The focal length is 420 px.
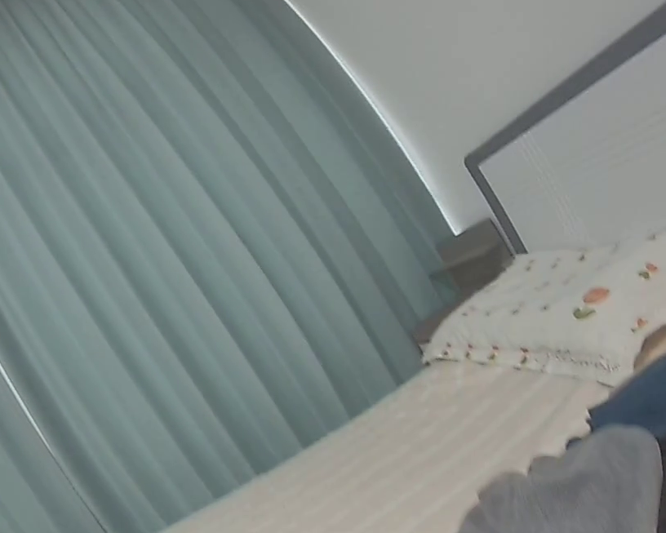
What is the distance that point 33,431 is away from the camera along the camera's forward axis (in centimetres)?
116.4

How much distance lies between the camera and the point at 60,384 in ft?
4.03

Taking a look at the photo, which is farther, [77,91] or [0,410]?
[77,91]

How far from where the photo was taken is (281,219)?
5.006 feet

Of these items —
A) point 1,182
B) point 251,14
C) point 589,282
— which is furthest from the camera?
point 251,14

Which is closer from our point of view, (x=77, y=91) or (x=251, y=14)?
(x=77, y=91)

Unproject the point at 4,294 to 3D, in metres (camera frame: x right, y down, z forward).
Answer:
(-1.168, 0.049, 1.230)

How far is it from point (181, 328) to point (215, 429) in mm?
374

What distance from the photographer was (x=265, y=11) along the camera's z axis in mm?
1679

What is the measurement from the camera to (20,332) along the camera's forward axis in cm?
122.2

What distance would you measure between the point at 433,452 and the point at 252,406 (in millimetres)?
815

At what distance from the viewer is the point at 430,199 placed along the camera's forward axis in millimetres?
1668

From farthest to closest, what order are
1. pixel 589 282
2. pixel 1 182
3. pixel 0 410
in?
pixel 1 182 > pixel 0 410 > pixel 589 282

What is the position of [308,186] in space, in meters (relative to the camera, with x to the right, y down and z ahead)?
(-0.085, -0.291, 1.578)

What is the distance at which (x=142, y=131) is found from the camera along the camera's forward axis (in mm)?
1462

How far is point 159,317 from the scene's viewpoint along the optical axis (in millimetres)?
1358

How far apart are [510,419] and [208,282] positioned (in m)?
1.05

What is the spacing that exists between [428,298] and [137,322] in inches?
42.33

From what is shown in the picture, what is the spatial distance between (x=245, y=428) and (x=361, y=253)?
0.76 metres

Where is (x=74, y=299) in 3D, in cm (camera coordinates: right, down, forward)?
(-89.1, 8.7, 129.4)

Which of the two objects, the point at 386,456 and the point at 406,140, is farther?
the point at 406,140

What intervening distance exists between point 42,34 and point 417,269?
5.903 ft

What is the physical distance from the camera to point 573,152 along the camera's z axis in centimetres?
98.9
